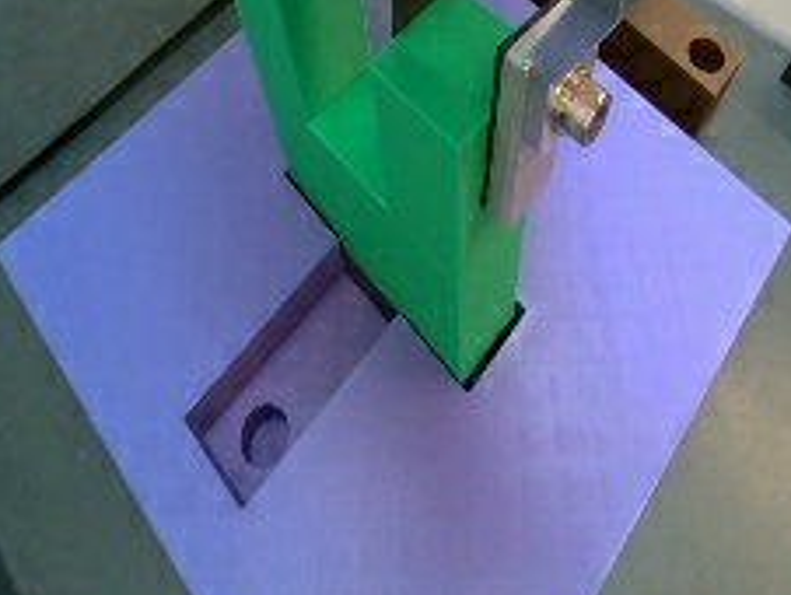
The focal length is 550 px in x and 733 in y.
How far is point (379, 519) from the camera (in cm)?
18.1
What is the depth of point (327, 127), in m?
0.186
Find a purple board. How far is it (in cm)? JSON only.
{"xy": [425, 537], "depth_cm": 17.9}
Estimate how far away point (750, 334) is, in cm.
26.2
